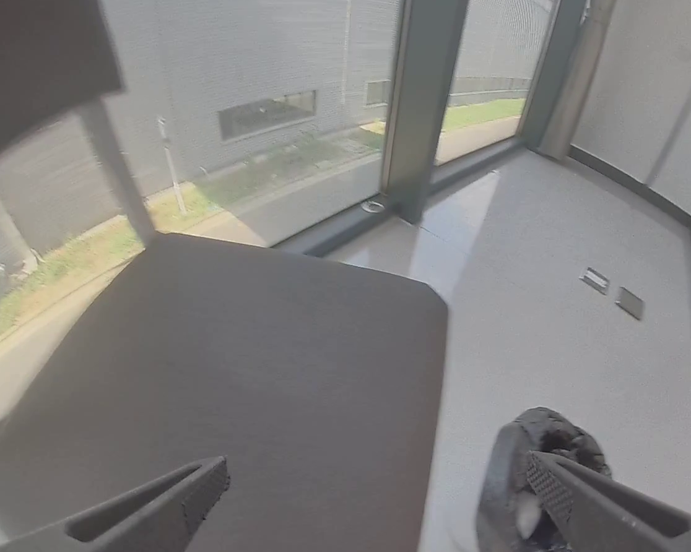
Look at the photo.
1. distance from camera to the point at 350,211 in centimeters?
Around 109.3 cm
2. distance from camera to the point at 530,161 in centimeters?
Around 183.7 cm
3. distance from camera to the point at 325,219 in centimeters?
Around 105.1 cm
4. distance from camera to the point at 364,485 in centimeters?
Around 18.3 cm
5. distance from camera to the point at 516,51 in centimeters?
Around 137.8 cm
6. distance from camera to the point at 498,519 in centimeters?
Around 30.7 cm
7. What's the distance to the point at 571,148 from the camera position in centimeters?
Around 197.3 cm
